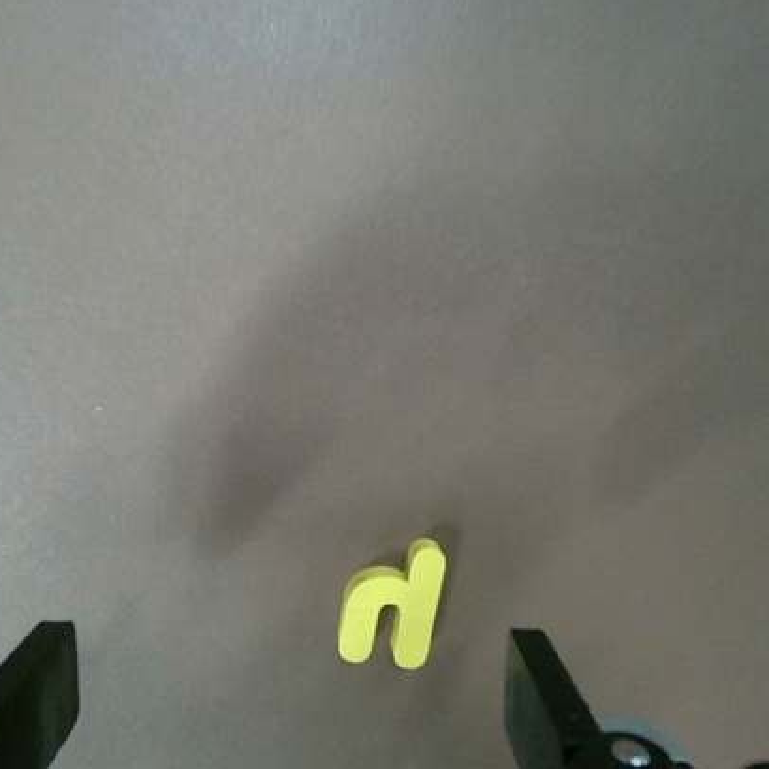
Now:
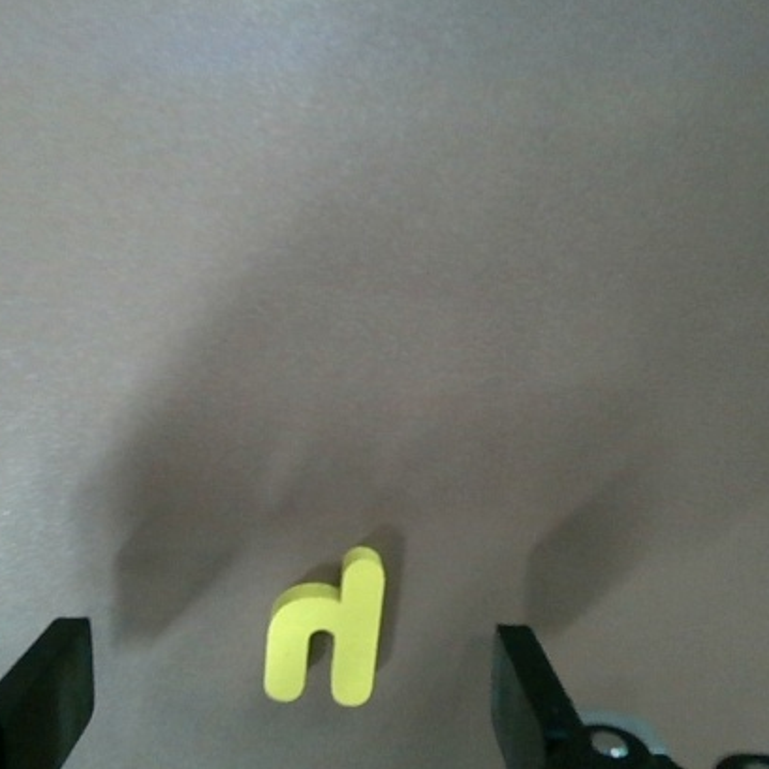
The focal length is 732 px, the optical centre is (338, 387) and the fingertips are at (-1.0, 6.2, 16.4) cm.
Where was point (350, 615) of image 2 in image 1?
[414, 594]
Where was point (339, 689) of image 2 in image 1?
[400, 654]
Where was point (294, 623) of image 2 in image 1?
[367, 598]
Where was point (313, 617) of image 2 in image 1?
[383, 594]
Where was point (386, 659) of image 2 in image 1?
[442, 630]
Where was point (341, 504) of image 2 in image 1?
[411, 501]
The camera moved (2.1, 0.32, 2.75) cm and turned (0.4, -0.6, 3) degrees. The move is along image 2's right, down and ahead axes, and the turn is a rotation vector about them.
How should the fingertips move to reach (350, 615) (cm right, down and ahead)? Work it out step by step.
Match in image 1: (414, 594)
Lens distortion: small
Corrected for the turn = (414, 594) rotated by (-0.4, 0.6, -3) degrees = (433, 595)
Shift in x = 433 - 350 = 83 px
Pixels from centre = 433 - 338 = 95 px
Depth = (focal length * move right - pixels from centre * move ahead) / shift = (732 * 2.1 - 95 * 2.75) / 83 = (1537.2 - 261.25) / 83 = 1275.95 / 83 = 15.4 cm
Right of the camera = (x - centre x) * depth / focal length = (350 - 338) * 15.4 / 732 = 0.3 cm
Down from the camera = (y - centre y) * depth / focal length = (615 - 387) * 15.4 / 732 = 4.8 cm
Offset = (right, down, depth) - fingertips = (0.3, 4.8, 15.4) - (-1.0, 6.2, 16.4) = (1.3, -1.4, -1.0) cm
Between the fingers? maybe
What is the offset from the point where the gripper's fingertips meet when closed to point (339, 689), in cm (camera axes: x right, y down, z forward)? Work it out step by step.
Match in image 1: (400, 654)
Lens distortion: small
Corrected for the turn = (400, 654) rotated by (-0.4, 0.6, -3) degrees = (422, 656)
Shift in x = 422 - 339 = 83 px
Pixels from centre = 422 - 338 = 84 px
Depth = (focal length * move right - pixels from centre * move ahead) / shift = (732 * 2.1 - 84 * 2.75) / 83 = (1537.2 - 231) / 83 = 1306.2 / 83 = 15.7 cm
Right of the camera = (x - centre x) * depth / focal length = (339 - 338) * 15.7 / 732 = 0.0 cm
Down from the camera = (y - centre y) * depth / focal length = (689 - 387) * 15.7 / 732 = 6.5 cm
Offset = (right, down, depth) - fingertips = (0.0, 6.5, 15.7) - (-1.0, 6.2, 16.4) = (1.0, 0.3, -0.7) cm
Between the fingers? yes
